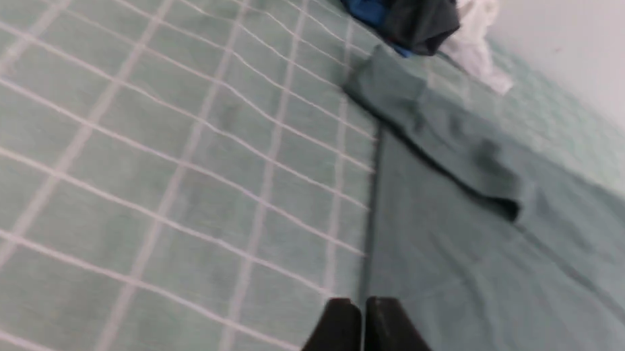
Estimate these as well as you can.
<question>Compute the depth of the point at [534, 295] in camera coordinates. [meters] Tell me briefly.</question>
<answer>0.431 m from the camera.</answer>
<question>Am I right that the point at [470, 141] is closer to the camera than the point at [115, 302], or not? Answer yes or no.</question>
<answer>no</answer>
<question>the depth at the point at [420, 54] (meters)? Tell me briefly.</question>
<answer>Estimated at 0.606 m.</answer>
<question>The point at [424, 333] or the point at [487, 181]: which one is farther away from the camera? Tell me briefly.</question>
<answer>Looks like the point at [487, 181].</answer>
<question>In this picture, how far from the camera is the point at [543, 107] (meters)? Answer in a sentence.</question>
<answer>I'd estimate 0.728 m.</answer>
